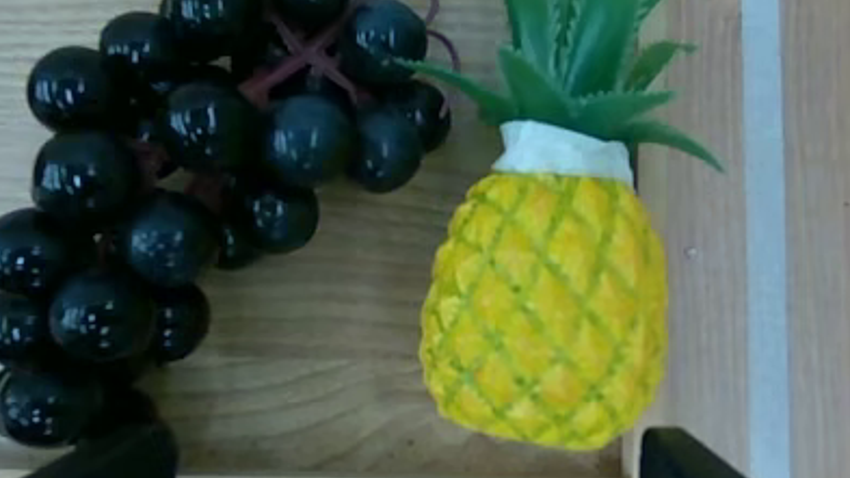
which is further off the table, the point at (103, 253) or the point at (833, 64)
the point at (103, 253)

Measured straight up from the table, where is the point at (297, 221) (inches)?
approximately 1.6 inches

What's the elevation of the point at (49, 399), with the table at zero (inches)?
approximately 2.2 inches

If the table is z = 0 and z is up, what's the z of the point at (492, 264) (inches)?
approximately 2.4 inches

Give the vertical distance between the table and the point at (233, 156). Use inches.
approximately 2.2 inches

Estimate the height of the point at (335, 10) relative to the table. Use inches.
approximately 1.7 inches

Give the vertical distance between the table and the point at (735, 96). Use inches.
approximately 0.0 inches

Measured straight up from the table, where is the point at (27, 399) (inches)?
approximately 2.2 inches

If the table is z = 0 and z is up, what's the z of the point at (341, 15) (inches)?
approximately 1.5 inches

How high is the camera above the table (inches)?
approximately 9.4 inches

